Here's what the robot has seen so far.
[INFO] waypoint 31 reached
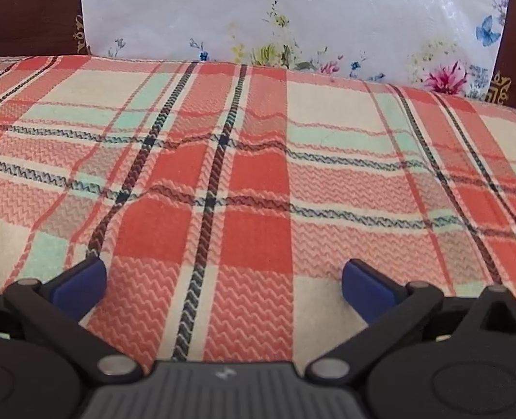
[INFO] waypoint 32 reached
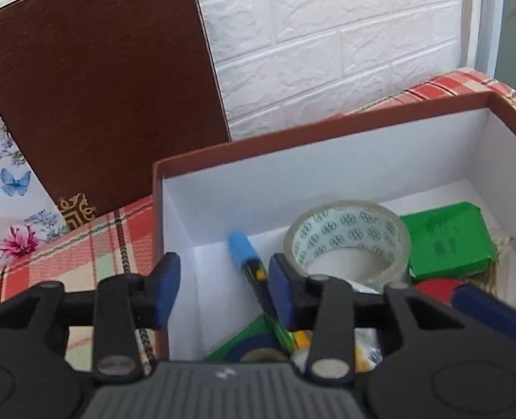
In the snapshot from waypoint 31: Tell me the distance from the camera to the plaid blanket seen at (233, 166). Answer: Maybe 0.202 m.
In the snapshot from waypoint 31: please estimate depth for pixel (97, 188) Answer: Close to 0.177 m.
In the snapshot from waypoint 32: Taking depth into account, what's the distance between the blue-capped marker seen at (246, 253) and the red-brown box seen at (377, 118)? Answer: It comes to 0.143 m.
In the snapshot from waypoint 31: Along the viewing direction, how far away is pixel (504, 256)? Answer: Estimated at 0.172 m.
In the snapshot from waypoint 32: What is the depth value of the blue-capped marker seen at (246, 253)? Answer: Around 0.283 m.
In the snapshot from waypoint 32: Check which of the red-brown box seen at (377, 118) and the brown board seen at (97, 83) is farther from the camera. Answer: My answer is the brown board.
